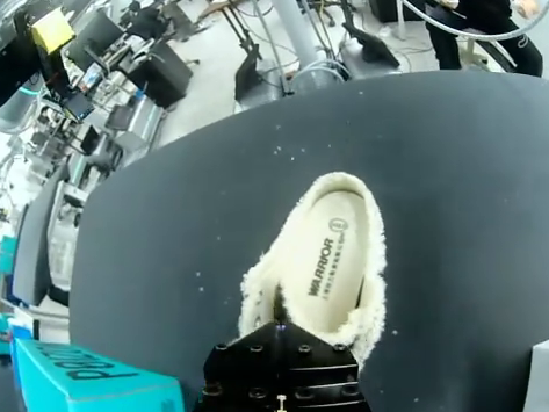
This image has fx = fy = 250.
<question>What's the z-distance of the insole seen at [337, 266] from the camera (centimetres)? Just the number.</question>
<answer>19.6</answer>
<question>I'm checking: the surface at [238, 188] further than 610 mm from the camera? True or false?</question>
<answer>false</answer>
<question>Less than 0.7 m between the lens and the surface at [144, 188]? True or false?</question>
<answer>true</answer>
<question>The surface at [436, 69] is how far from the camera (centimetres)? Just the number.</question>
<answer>112.6</answer>
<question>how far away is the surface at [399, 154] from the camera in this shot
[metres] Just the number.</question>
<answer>0.242</answer>
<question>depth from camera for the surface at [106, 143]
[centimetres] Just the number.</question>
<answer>185.6</answer>
